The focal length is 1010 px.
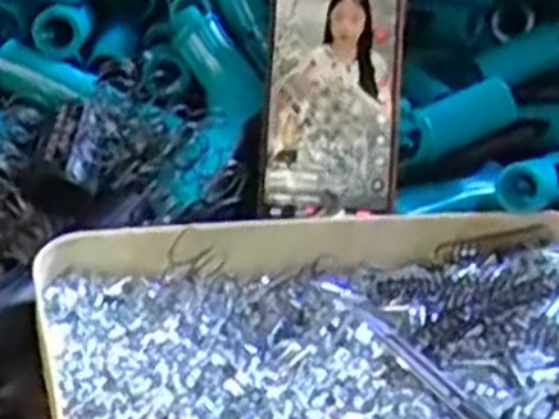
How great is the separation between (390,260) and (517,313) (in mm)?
85

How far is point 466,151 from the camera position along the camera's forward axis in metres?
0.64

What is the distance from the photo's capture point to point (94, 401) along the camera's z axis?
1.408ft

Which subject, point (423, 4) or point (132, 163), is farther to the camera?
point (423, 4)

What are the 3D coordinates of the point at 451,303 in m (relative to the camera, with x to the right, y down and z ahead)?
(0.088, 0.048, 0.515)

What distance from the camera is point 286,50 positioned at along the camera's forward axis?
60.8cm

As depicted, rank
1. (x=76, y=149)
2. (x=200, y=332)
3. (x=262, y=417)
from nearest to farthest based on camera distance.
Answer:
(x=262, y=417)
(x=200, y=332)
(x=76, y=149)

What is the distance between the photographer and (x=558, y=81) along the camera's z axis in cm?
75.4

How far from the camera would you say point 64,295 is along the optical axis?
493mm

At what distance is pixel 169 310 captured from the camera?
50.3 centimetres

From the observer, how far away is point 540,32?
73.3cm

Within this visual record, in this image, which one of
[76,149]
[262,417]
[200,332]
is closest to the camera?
[262,417]

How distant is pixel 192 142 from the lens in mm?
566

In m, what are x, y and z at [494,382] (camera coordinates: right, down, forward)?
(0.102, 0.082, 0.480)

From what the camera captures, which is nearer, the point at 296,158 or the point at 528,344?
the point at 528,344

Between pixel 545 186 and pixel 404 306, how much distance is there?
0.428ft

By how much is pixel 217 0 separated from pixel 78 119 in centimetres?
14.2

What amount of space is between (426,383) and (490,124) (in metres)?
0.23

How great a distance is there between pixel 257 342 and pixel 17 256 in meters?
0.15

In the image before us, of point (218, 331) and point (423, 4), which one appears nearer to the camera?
point (218, 331)

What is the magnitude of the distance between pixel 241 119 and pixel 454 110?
0.13m

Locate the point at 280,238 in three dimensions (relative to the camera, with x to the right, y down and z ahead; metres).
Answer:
(0.000, 0.016, 0.552)

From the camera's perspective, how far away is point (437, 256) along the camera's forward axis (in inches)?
22.89
